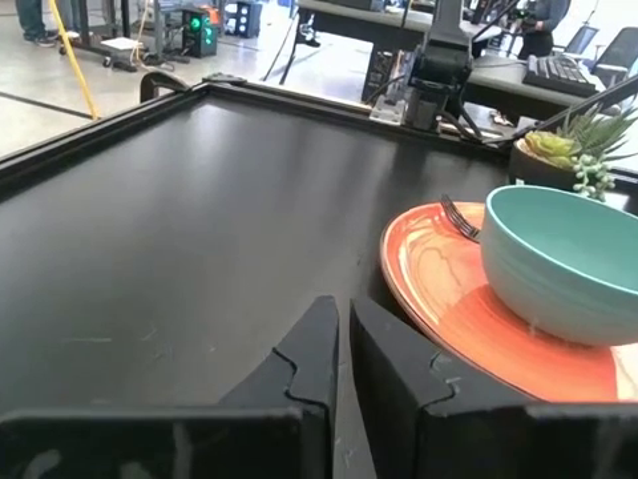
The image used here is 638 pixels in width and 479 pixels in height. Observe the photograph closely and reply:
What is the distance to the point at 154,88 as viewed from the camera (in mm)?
662

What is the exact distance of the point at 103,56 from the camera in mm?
4014

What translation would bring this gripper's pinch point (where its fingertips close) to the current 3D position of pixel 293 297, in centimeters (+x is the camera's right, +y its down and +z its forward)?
(-2.6, 2.3, 21.1)

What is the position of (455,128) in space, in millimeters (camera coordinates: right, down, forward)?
(222, -181, 709)

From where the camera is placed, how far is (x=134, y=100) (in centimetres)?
321.1

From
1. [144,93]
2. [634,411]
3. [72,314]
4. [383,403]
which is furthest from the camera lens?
[144,93]

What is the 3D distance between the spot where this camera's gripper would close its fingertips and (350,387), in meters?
0.16

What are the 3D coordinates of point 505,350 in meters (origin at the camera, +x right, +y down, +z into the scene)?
(0.125, 0.074, 0.290)

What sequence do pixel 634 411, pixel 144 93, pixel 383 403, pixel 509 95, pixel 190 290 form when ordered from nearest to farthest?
1. pixel 634 411
2. pixel 383 403
3. pixel 190 290
4. pixel 144 93
5. pixel 509 95

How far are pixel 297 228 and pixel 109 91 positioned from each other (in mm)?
3489

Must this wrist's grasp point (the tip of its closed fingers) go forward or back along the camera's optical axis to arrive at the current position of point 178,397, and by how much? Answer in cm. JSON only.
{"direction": "forward", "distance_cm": 12.4}

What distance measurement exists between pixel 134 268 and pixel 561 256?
1.148 feet

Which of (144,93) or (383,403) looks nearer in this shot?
(383,403)

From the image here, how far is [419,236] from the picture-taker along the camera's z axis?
1.272 feet

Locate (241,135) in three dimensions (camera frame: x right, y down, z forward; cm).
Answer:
(-10.7, -14.3, 58.8)

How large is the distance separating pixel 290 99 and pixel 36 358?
23.77 inches

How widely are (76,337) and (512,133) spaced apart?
681 mm

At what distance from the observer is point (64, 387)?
8.87 inches

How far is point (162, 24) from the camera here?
4251mm

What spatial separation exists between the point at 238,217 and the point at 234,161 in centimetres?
12.9

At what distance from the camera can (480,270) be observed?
1.219ft

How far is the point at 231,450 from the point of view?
1.39 inches

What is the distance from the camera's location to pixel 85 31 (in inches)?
152.08

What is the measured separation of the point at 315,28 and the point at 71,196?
0.92 metres

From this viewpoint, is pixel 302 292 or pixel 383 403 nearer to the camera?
pixel 383 403

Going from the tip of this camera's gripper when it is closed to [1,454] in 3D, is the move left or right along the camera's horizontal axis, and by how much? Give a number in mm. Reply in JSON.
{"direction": "left", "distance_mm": 33}
